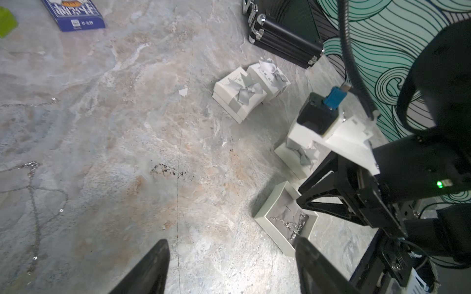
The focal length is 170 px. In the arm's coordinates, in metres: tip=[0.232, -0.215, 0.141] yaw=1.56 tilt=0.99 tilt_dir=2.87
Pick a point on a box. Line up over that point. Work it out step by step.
Box: at (273, 201)
Going straight down, the gripper lands at: (192, 242)
Error right in the image ≈ 0.112 m
Error up in the image ≈ 0.050 m
Image right, in the arm's axes = (cos(yaw), sin(yaw)) = (cos(1.56), sin(1.56)) = (0.011, 1.000)
Image up, in the arm's axes = (-sin(yaw), cos(yaw)) = (-1.000, 0.011)
Move = error right * image right + error up * image up = 0.112 * (0.011, 1.000) + 0.050 * (-1.000, 0.011) = (-0.049, 0.113) m
Goal = tip + move = (0.232, -0.215) + (-0.049, 0.113) = (0.183, -0.102) m
Length of the move = sqrt((-0.049)^2 + 0.113^2) = 0.123 m
Lined up already (within 0.02 m)? 0.123 >= 0.02, so no
